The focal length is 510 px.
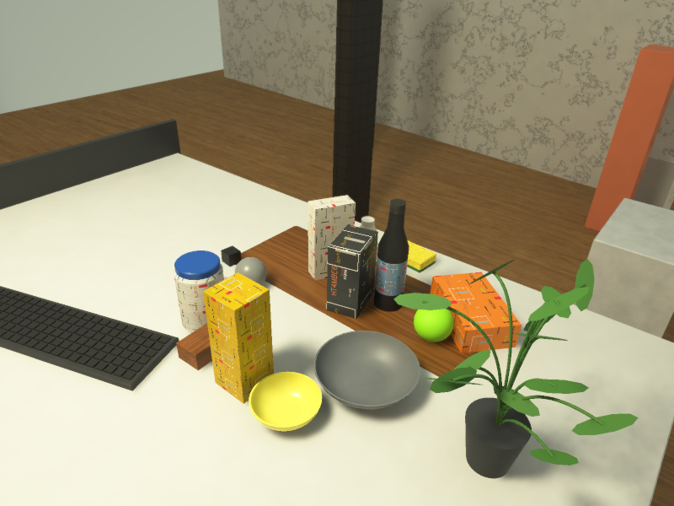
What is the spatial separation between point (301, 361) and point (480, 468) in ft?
1.14

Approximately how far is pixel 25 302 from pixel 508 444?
919mm

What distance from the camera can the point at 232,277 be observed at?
2.621 ft

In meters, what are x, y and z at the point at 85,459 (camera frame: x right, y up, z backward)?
(-0.359, -0.294, -0.733)

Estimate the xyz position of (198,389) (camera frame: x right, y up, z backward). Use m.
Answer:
(-0.230, -0.226, -0.852)

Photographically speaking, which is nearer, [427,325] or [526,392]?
[526,392]

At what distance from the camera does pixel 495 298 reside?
997mm

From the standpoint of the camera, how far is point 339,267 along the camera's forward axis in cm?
97.5

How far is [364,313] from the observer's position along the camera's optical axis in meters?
1.04

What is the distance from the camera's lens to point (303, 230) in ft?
4.34

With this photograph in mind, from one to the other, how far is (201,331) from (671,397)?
0.81 m

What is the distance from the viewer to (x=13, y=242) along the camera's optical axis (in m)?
1.24

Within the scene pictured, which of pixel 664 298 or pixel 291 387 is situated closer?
pixel 291 387

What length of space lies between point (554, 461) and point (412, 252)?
2.138ft

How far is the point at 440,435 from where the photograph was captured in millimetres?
785

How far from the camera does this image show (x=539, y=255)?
8.795 feet

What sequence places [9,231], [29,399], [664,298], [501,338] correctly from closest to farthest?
[29,399]
[501,338]
[9,231]
[664,298]

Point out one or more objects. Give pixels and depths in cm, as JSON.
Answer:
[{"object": "bottle", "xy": [392, 260], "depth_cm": 97.8}, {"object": "box", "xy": [326, 229], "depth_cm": 107.4}]
